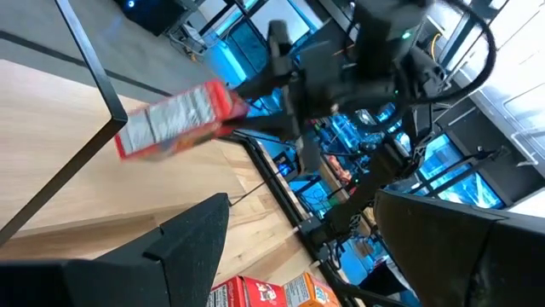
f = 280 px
How far does the camera sit from the surface at (278,128)? Use metres. 0.308
is the surface at (410,72) behind the surface at (136,15) depth-wise No
the surface at (106,163) or the surface at (232,57) nearer to camera surface at (106,163)
How far is the surface at (533,183) from me, looking through this camera? Use metres. 2.520
i need the depth for the surface at (213,86)
Use metres. 0.291
If you measured straight from the surface at (278,128) to the surface at (232,57) with a ruler, what would you get? Use metres. 2.048
Estimate the real-world distance between the surface at (410,72) and the surface at (106,163). Use metres. 0.349
